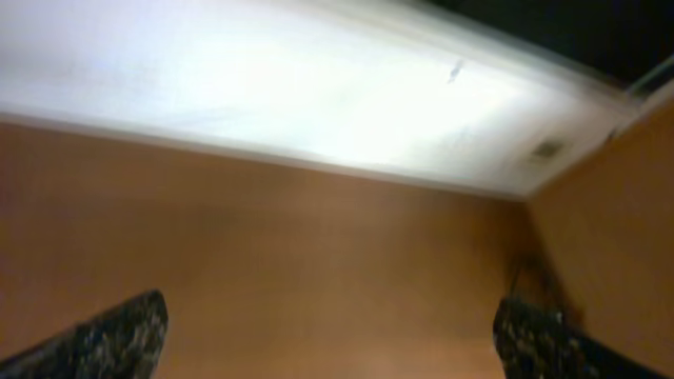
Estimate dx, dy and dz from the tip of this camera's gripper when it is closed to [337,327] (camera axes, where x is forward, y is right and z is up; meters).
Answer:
(0.543, 0.001, -0.224)

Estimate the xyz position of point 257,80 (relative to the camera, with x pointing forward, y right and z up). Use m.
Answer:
(0.616, -0.144, 0.198)

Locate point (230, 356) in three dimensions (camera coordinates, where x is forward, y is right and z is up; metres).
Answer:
(0.543, -0.172, -0.266)

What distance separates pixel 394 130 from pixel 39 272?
0.683 metres

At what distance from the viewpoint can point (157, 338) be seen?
9.1cm

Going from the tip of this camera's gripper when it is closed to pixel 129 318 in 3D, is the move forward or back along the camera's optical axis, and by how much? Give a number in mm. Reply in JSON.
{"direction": "back", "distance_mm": 18}

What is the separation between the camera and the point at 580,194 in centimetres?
97.1

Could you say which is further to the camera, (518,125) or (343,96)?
(518,125)

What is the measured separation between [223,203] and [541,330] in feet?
2.179

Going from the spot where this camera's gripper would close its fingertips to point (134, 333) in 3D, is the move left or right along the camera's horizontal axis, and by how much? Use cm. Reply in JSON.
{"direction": "left", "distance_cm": 4.7}

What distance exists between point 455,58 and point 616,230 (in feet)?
2.169

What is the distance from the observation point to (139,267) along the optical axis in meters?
0.559

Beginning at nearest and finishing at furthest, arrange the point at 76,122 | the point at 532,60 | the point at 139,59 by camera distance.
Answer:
the point at 139,59
the point at 76,122
the point at 532,60

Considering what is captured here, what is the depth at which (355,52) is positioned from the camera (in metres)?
0.588

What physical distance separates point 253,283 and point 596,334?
90.0cm

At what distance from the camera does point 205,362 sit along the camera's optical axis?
52.5 cm

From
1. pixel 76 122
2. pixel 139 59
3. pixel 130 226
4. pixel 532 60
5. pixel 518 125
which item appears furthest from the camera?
pixel 518 125

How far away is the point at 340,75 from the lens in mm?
626

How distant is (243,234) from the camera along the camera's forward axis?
66.4cm

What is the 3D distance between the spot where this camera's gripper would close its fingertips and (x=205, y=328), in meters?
0.537

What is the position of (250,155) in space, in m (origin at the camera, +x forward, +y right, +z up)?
(0.772, -0.197, 0.078)

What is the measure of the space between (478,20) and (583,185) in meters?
0.634

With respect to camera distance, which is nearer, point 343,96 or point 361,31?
point 361,31

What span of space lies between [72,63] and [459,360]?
0.893 m

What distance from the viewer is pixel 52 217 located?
0.547 meters

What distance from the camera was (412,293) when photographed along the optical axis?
748mm
